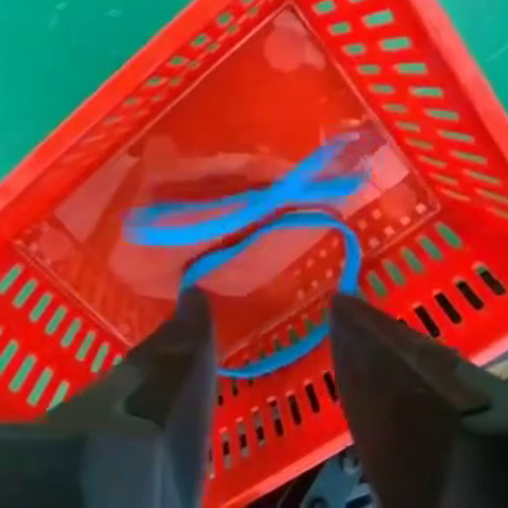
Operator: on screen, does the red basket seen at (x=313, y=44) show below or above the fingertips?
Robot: above
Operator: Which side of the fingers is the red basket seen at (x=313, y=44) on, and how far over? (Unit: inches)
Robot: right by 0.6
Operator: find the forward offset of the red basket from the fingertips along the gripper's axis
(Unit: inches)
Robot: 2.6
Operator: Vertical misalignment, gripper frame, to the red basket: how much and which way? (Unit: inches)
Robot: up by 2.1
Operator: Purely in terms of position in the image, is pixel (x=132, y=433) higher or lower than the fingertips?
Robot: lower
